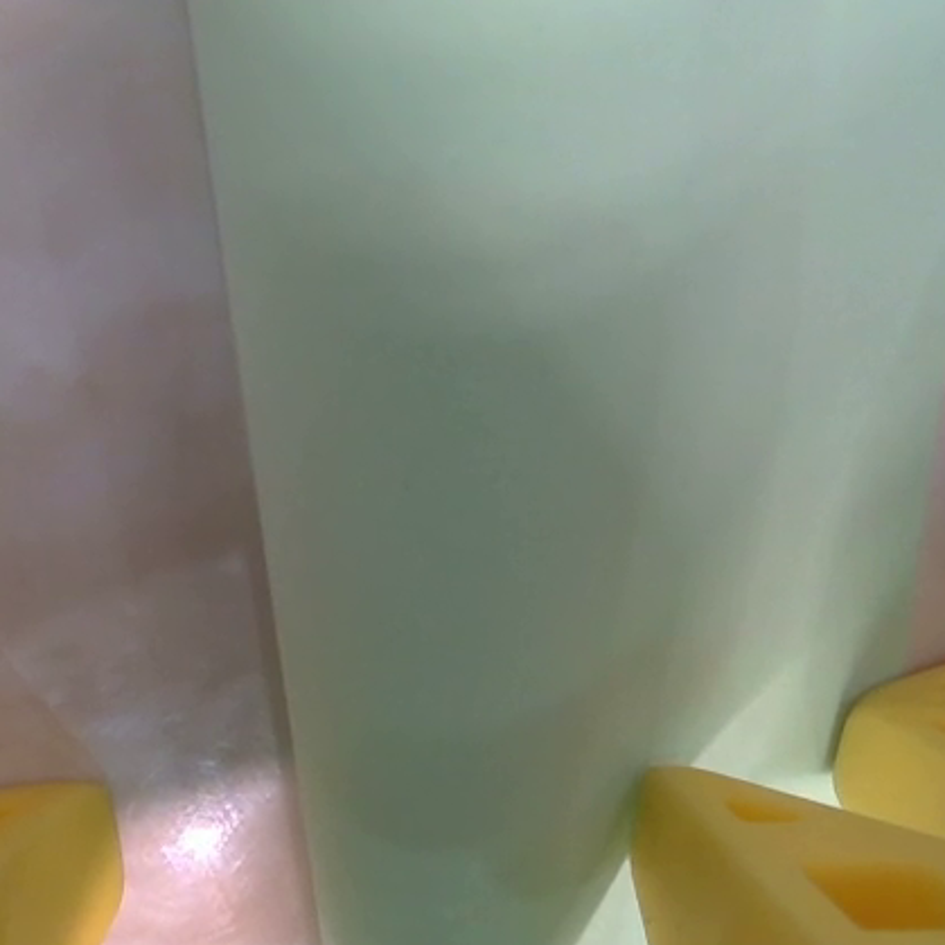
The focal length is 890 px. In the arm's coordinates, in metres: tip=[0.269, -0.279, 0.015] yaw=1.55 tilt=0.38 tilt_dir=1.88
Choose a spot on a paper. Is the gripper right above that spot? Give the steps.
Paper: pixel (601, 382)
Going straight down, the gripper lands at: (367, 805)
Offset right in the picture ≈ 0.019 m
Offset up in the picture ≈ 0.045 m
Picture right, in the arm's axes = (cos(yaw), sin(yaw)) = (cos(1.55), sin(1.55)) = (0.021, 1.000)
Picture up, in the arm's axes = (-sin(yaw), cos(yaw)) = (-1.000, 0.021)
Move = offset right × picture right + offset up × picture up = 0.019 × (0.021, 1.000) + 0.045 × (-1.000, 0.021) = (-0.045, 0.020) m
New position = tip + move = (0.269, -0.279) + (-0.045, 0.020) = (0.224, -0.259) m
Length of the move = √((-0.045)² + 0.020²) = 0.049 m
Lined up (within 0.02 m)? 0.049 ≥ 0.02, so no
